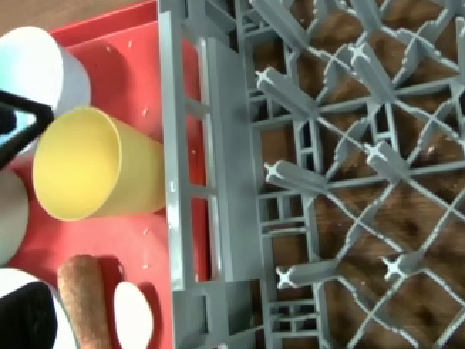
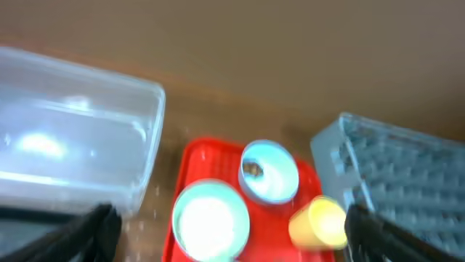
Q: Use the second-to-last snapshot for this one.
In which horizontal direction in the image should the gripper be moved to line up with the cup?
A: left
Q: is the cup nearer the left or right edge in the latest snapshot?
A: right
